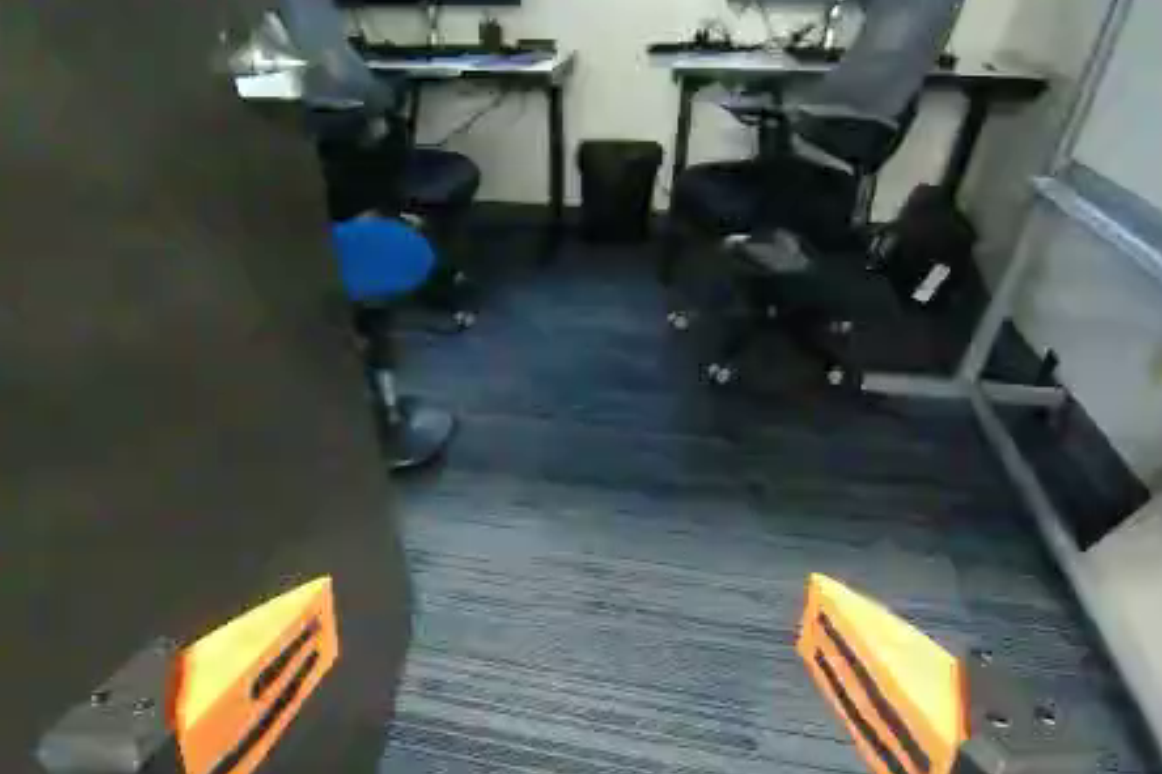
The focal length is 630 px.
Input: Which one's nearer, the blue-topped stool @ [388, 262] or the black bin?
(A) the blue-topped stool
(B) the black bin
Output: A
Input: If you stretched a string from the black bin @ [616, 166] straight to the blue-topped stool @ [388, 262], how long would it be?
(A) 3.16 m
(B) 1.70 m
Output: B
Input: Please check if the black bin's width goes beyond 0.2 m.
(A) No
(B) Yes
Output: B
